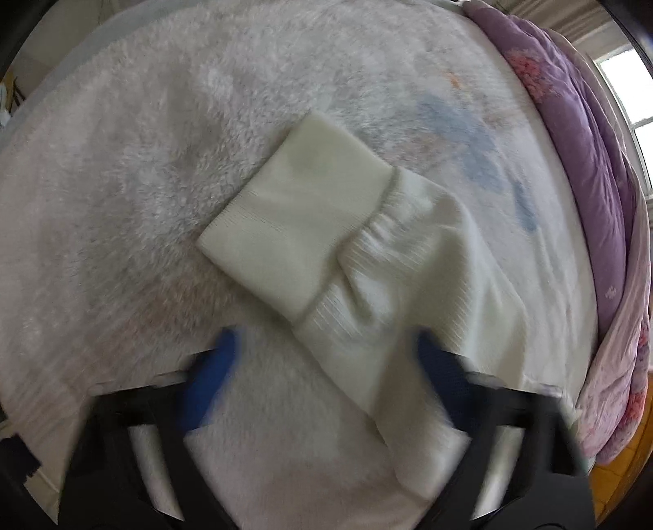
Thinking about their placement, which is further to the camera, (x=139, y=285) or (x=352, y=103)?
(x=352, y=103)

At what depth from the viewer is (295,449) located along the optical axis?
4.66 inches

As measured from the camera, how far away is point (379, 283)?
0.127 meters

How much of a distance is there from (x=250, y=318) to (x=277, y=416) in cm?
5.7

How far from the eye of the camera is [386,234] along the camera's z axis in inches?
5.16

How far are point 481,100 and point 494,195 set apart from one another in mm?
128

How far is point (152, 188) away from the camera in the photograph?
0.109 m

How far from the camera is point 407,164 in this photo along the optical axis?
0.500 ft

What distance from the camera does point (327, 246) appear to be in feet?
0.411

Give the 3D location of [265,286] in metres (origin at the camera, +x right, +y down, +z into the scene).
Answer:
(-0.029, 0.010, 0.117)

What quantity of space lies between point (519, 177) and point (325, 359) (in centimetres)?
26.6

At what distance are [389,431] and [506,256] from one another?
0.551 feet

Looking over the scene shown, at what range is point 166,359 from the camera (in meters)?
0.106

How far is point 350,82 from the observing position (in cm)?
14.6

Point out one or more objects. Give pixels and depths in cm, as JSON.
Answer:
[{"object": "ribbed cuff", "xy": [294, 220], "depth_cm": 12.3}, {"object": "white fleece blanket", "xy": [123, 184], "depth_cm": 10.3}]

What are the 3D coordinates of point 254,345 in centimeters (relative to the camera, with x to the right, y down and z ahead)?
(-3.7, 4.0, 12.0)
